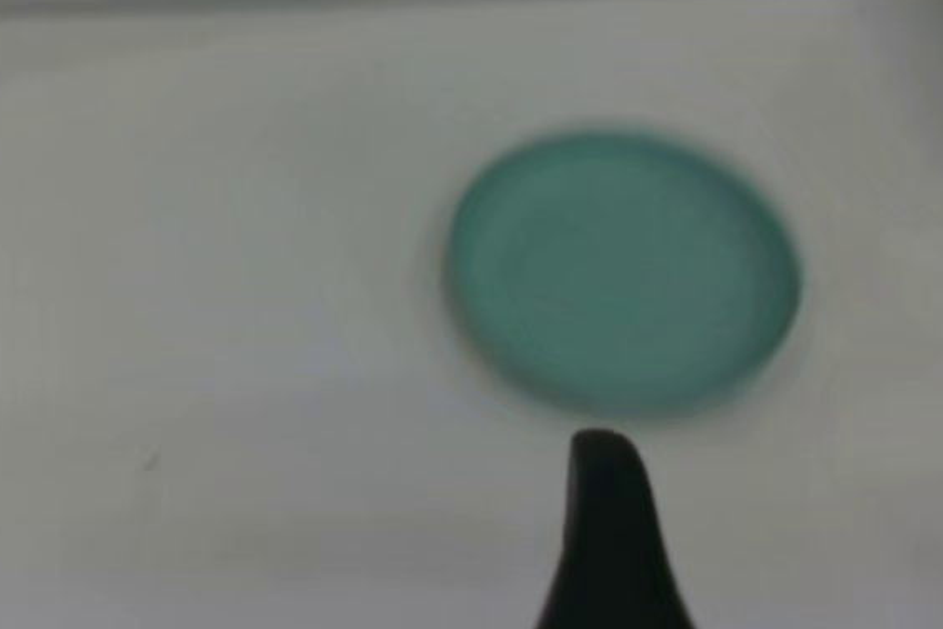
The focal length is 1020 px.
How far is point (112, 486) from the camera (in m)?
0.493
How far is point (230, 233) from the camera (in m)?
0.594
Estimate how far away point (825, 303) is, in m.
0.585
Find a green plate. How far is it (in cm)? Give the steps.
Position in the image: (624, 272)
Endpoints: (450, 239), (797, 308)
Size in pixels = √((797 − 450)² + (308 − 239)²) = 354 px
Actual size ≈ 19.6 cm
Depth = focal length × actual size ÷ size in pixels = 1020 × 19.6 ÷ 354 = 56.5 cm
